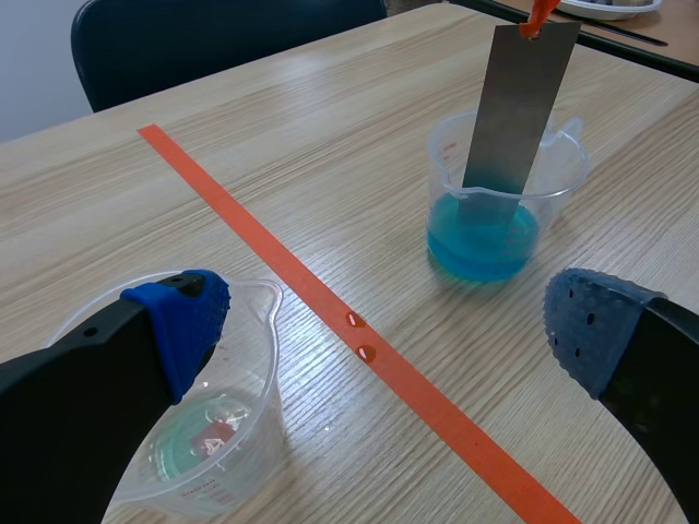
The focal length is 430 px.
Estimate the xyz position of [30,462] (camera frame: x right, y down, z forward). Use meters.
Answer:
(-0.046, 0.027, 0.061)

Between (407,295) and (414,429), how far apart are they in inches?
3.63

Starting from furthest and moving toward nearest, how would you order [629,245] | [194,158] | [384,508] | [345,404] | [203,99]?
[203,99] > [194,158] > [629,245] > [345,404] > [384,508]

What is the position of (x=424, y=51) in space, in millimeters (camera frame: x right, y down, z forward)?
(94, -290, 565)

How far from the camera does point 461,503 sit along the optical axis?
0.21m

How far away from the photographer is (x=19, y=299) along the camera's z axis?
289 mm

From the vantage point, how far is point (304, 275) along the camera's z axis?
30.3 cm

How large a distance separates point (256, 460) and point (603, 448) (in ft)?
0.58

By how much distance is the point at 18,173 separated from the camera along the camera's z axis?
382mm

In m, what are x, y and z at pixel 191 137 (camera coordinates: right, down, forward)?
(-0.160, -0.133, 0.423)

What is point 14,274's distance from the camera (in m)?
0.30

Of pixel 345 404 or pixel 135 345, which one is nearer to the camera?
pixel 135 345

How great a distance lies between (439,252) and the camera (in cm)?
29.6

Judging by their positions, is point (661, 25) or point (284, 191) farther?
point (661, 25)

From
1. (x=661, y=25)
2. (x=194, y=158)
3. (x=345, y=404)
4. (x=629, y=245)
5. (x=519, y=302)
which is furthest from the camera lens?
(x=661, y=25)

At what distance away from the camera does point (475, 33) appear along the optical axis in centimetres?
60.9

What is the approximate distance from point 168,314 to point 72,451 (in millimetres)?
30

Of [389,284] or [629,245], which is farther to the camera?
[629,245]

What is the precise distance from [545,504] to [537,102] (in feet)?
0.66

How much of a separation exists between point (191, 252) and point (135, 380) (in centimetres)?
25.1

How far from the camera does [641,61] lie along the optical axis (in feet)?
1.81

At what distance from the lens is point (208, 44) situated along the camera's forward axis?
0.53 m

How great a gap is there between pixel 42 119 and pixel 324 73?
876 mm
